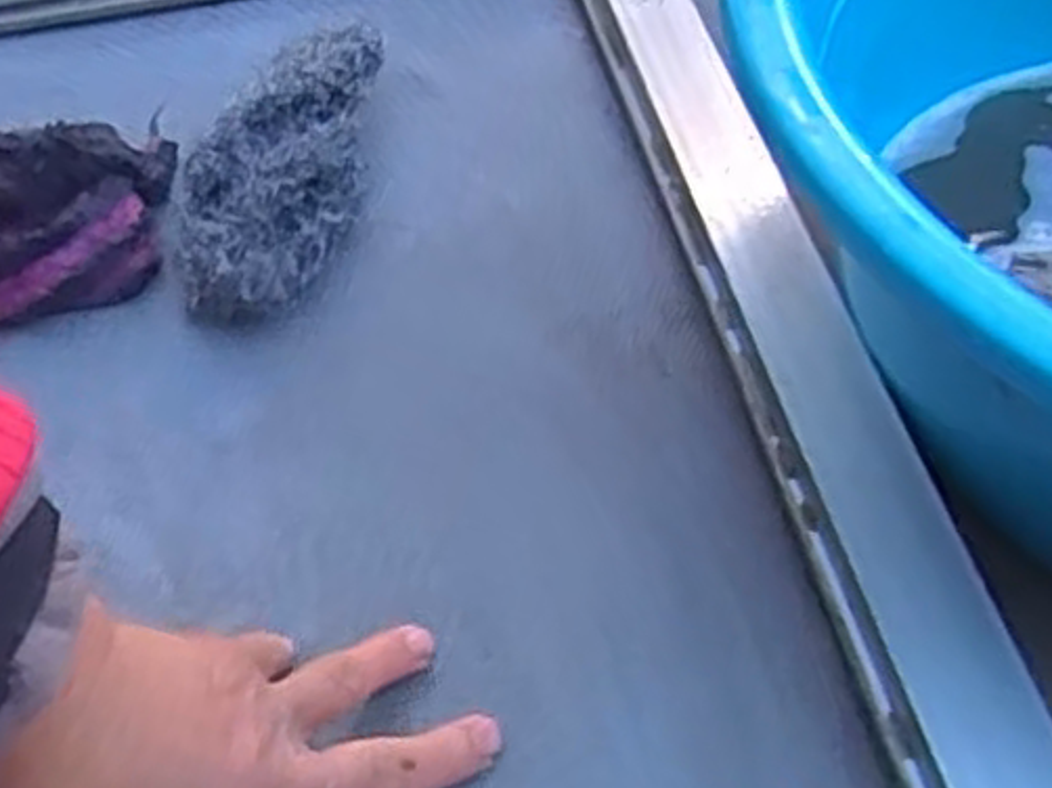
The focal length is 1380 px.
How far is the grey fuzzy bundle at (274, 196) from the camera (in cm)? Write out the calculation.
Edges: (294, 43), (255, 329)
Actual span ≈ 12.4 cm
Span in the image = √((294 − 255)² + (329 − 43)²) = 289 px
Distance = focal length × actual span ÷ span in the image = 1380 × 12.4 ÷ 289 = 59.2 cm
